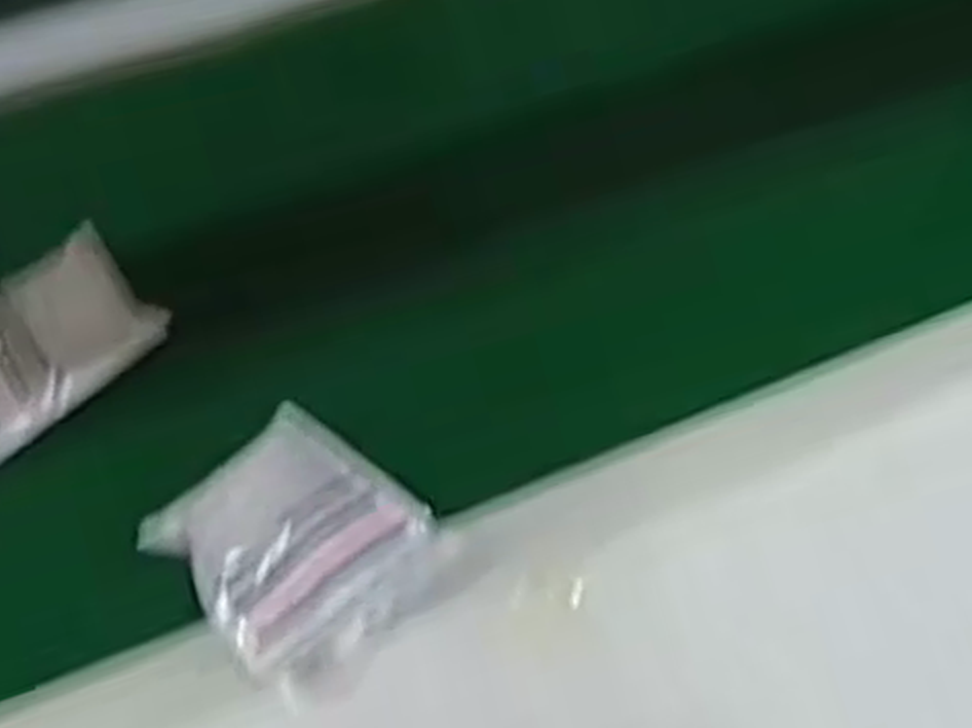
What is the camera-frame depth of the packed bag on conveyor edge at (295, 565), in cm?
55.9
